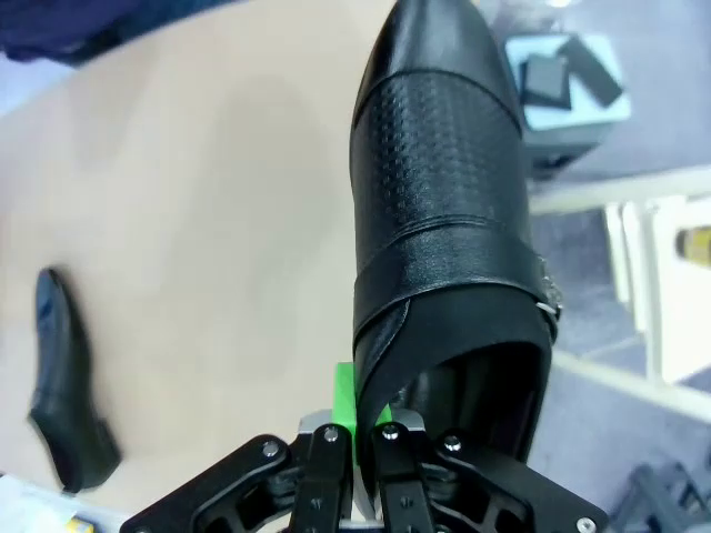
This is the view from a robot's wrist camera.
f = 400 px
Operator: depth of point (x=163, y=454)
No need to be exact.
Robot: Approximately 0.42 m.
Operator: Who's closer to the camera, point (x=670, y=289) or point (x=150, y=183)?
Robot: Looks like point (x=150, y=183).
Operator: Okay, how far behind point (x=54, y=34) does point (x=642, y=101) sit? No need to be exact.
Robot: That's about 0.75 m.
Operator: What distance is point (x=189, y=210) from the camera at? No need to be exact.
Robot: Point (x=189, y=210) sits about 0.36 m away.
